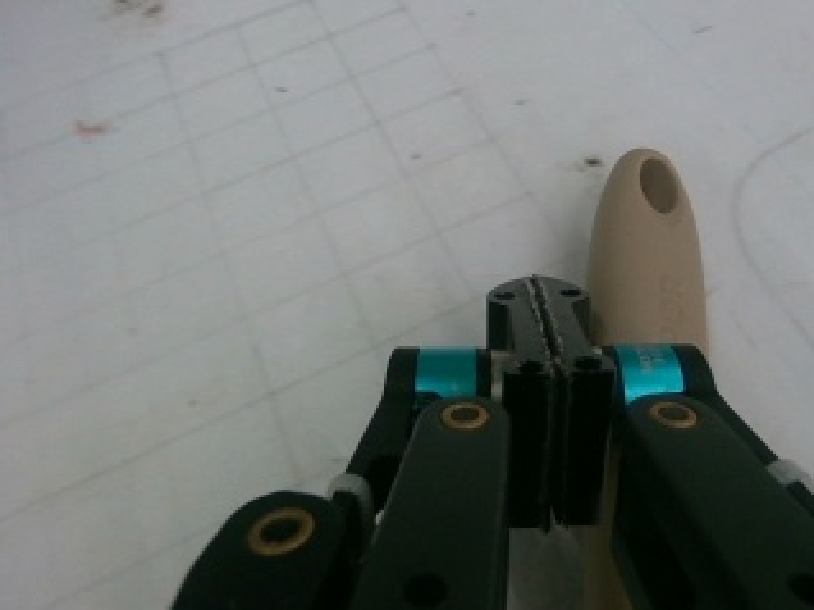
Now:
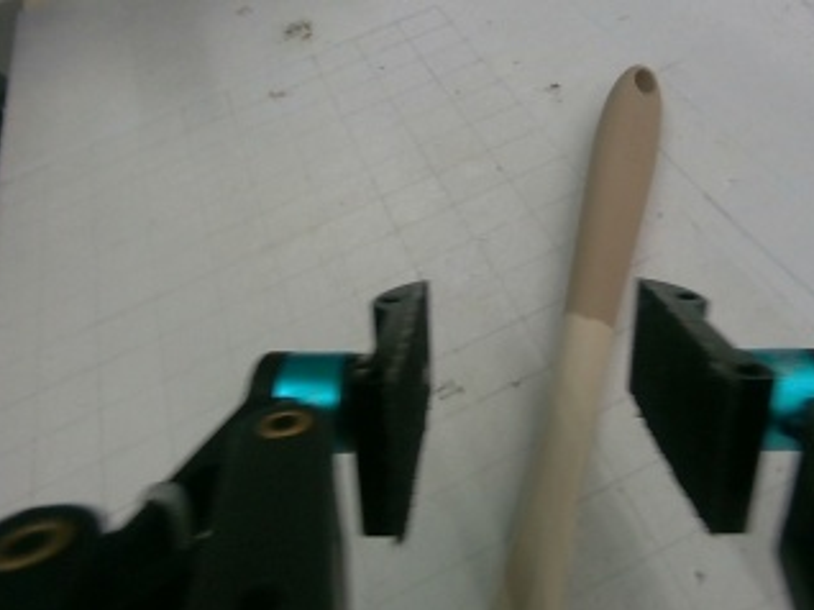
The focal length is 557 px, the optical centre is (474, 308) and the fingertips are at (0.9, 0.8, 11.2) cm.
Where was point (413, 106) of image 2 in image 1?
[336, 180]
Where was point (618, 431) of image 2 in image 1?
out of view
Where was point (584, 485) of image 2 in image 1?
out of view
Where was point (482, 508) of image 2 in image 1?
out of view
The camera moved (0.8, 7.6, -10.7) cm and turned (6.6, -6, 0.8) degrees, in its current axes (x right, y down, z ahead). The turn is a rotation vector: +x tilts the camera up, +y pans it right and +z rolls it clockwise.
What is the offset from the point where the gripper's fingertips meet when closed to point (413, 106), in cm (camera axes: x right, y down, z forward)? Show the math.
Same point in image 1: (336, 180)
Lens distortion: small
Without the rotation = (336, 180) rotated by (-6.6, 6, -0.8) degrees = (397, 249)
Parallax in y = 249 - 106 = 143 px
Pixels from centre = 249 - 308 = -59 px
Depth = (focal length × move down - pixels from centre × move ahead) / parallax = (557 × 7.6 - (-59) × (-10.7)) / 143 = (4233.2 - 631.3) / 143 = 3601.9 / 143 = 25.2 cm
Right of the camera = (x - centre x) × depth / focal length = (413 - 474) × 25.2 / 557 = -2.8 cm
Down from the camera = (y - centre y) × depth / focal length = (106 - 308) × 25.2 / 557 = -9.1 cm
Offset = (right, down, depth) - fingertips = (-2.8, -9.1, 25.2) - (0.9, 0.8, 11.2) = (-3.7, -9.9, 14.0) cm
Would the fingertips close on that exact spot? no
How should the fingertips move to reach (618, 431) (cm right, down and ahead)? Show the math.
Same point in image 1: out of view, so can't triangulate
Estimated depth ≈ 15.5 cm
Right of the camera = (x - centre x) × depth / focal length = (618 - 474) × 15.5 / 557 = 4.0 cm
Down from the camera = (y - centre y) × depth / focal length = (431 - 308) × 15.5 / 557 = 3.4 cm
Offset = (right, down, depth) - fingertips = (4.0, 3.4, 15.5) - (0.9, 0.8, 11.2) = (3.1, 2.6, 4.3) cm
Would the fingertips close on that exact spot? no
